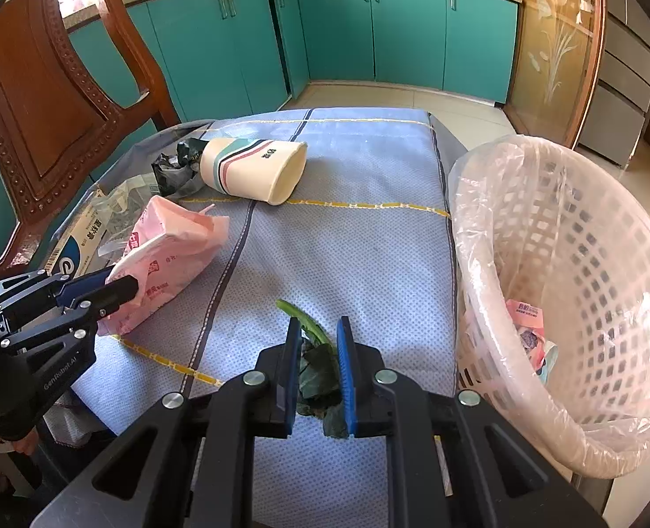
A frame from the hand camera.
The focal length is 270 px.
What's the depth to the spot at (125,133) (centimeters)?
Roughly 26.9 centimeters from the viewpoint.
What's the depth to the spot at (237,394) (centimeters)?
Roughly 6.9 centimeters from the viewpoint.
What's the depth to the spot at (241,142) (centimeters)?
Roughly 22.9 centimeters from the viewpoint.
What's the depth to the spot at (499,193) (centimeters)?
Roughly 15.5 centimeters from the viewpoint.
What's the depth to the spot at (122,254) (centimeters)?
Roughly 21.2 centimeters from the viewpoint.
